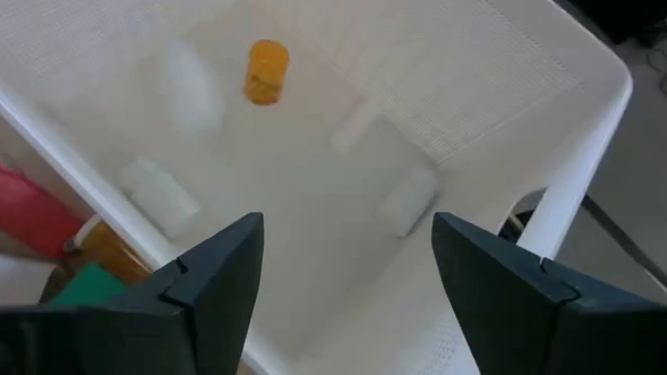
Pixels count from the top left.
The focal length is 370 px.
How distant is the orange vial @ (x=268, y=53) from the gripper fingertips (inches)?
The gap is 11.2 in.
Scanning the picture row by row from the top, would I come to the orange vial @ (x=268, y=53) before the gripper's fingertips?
Yes.
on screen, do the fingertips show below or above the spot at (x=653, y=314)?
In the image, the fingertips are above the spot at (x=653, y=314).
